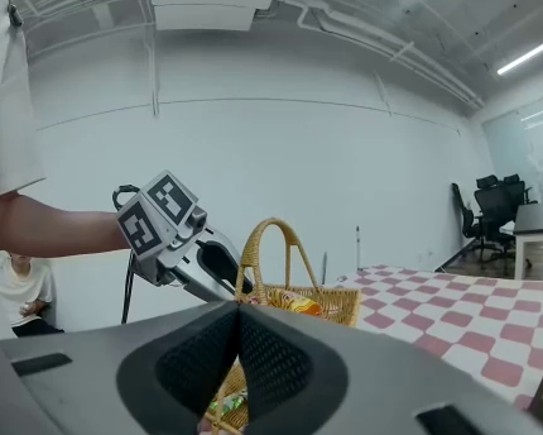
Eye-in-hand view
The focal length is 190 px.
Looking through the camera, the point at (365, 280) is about 84.0 centimeters away.
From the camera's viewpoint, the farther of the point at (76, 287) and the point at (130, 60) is the point at (130, 60).
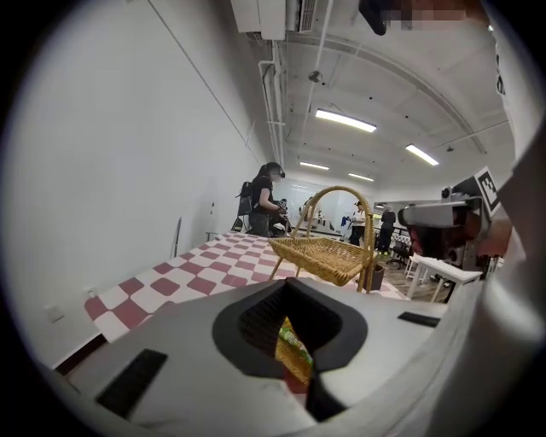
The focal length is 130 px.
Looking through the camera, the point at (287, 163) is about 508.1 centimeters away.
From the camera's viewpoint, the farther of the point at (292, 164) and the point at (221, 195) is the point at (292, 164).
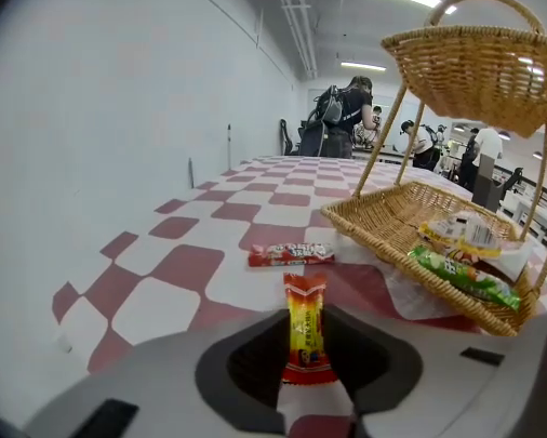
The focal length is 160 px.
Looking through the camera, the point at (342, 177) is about 47.2 centimeters away.
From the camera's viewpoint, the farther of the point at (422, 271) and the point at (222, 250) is the point at (222, 250).
